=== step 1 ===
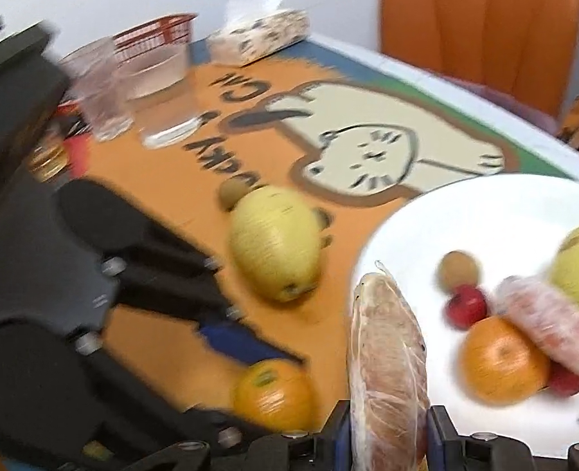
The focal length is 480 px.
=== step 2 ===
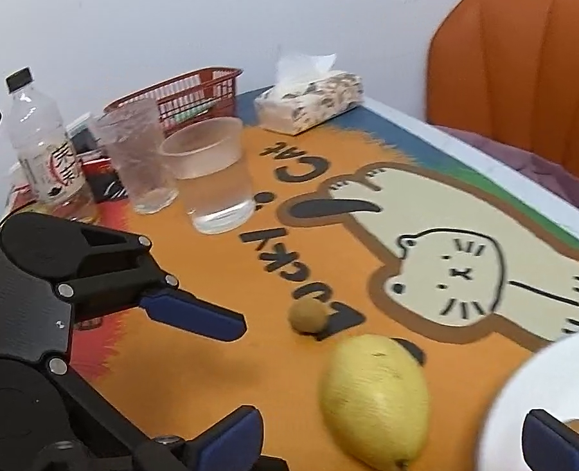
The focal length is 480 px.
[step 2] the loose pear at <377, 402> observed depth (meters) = 0.231
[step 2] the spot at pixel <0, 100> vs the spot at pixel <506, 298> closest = spot at pixel <506, 298>
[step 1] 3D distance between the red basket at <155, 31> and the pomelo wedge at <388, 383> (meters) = 0.796
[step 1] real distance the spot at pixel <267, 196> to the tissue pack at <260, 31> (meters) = 0.499
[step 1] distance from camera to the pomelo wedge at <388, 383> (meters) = 0.128
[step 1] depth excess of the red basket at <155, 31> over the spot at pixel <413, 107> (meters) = 0.268
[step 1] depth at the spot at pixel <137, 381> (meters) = 0.160
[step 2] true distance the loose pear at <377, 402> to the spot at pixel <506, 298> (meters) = 0.170
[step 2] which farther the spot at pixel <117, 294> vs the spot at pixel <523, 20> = spot at pixel <523, 20>
